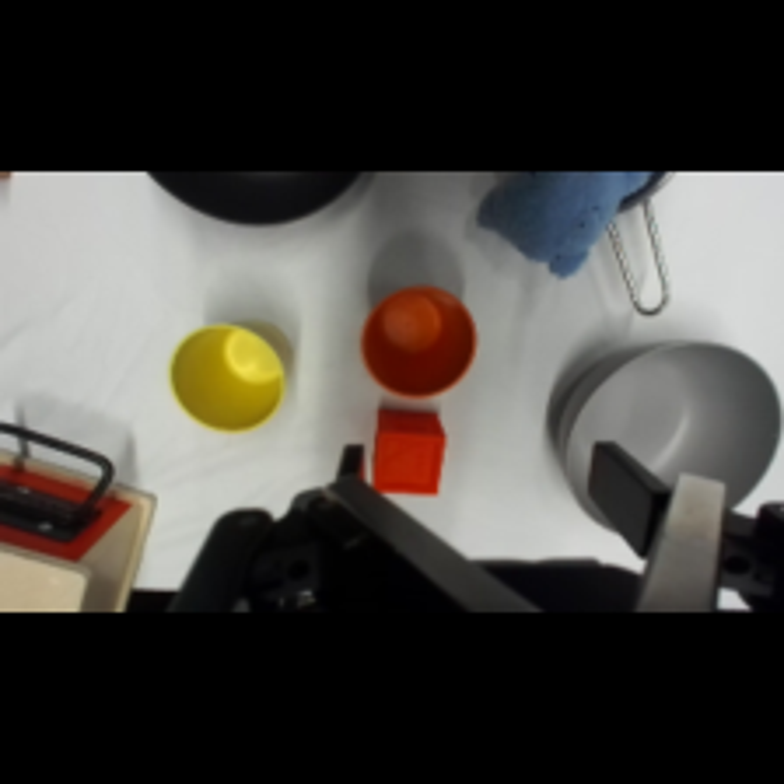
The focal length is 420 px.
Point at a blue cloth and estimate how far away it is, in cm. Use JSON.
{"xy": [558, 218], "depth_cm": 25.6}
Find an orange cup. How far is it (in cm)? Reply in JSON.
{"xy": [418, 341], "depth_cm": 36.8}
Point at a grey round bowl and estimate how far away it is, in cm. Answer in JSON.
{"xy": [673, 411], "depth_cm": 39.7}
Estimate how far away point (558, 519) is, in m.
0.436
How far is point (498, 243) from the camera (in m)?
0.347
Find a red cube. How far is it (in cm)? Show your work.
Location: (411, 449)
Edges: (405, 490), (412, 410)
Span in pixels = √((412 - 405)² + (490 - 410)²) = 80 px
True span ≈ 7.1 cm
Depth = focal length · true span / span in pixels = 420 · 7.1 / 80 = 37.3 cm
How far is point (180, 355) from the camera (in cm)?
29.1
